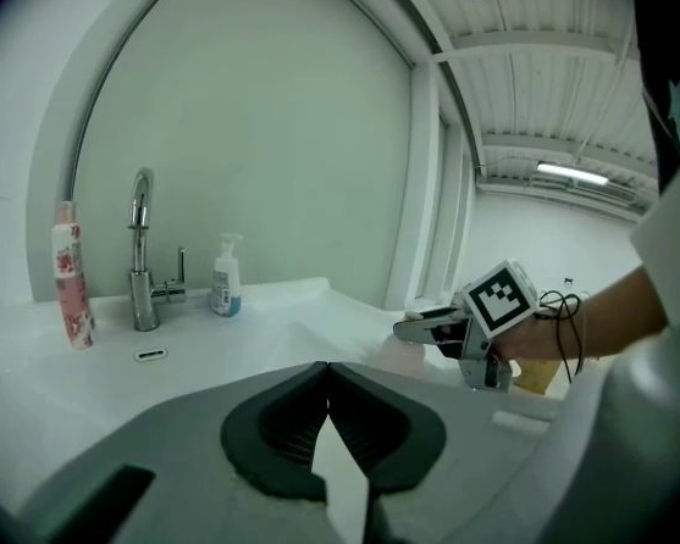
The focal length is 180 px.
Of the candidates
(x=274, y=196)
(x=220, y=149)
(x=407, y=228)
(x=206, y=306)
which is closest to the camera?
(x=206, y=306)

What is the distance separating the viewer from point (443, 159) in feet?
6.009

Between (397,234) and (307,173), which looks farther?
(397,234)

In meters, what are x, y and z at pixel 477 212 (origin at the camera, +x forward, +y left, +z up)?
(3.282, -2.866, 1.227)

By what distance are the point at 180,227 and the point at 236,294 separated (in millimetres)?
273

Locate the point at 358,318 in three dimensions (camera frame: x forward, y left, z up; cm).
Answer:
(47.7, -4.9, -12.4)

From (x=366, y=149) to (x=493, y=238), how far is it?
3798 mm

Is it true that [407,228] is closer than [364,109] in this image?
No

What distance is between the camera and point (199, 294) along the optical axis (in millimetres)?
330

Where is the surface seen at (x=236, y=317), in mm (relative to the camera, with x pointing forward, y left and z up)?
(341, 214, -95)

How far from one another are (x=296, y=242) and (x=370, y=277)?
0.591m

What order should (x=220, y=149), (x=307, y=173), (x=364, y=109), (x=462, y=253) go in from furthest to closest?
(x=462, y=253) > (x=364, y=109) > (x=307, y=173) > (x=220, y=149)

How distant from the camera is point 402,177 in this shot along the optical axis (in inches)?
46.06

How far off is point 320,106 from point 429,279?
200.6cm

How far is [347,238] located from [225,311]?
0.669 meters

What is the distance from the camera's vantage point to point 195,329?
270 mm

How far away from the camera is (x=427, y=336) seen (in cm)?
23.2

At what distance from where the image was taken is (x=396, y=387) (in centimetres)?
7.5

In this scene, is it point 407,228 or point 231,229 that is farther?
point 407,228

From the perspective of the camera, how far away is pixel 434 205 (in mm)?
1808

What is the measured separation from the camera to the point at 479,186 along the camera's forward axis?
309.5 centimetres

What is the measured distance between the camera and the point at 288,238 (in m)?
0.647

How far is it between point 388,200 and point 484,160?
2.974 metres
